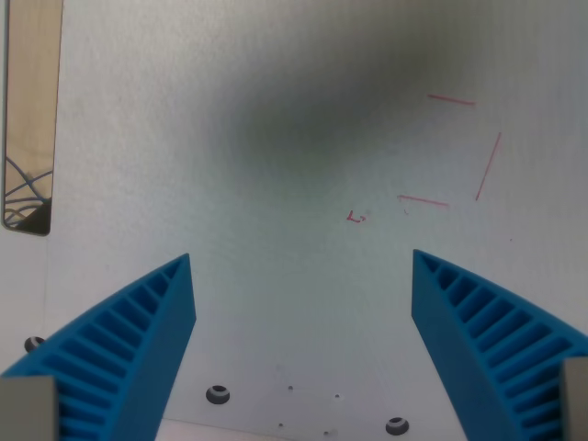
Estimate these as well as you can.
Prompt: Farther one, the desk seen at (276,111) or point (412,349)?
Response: Point (412,349).

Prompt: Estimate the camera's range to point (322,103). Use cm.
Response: 40.2 centimeters.

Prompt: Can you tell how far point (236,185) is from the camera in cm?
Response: 43.1 centimeters.

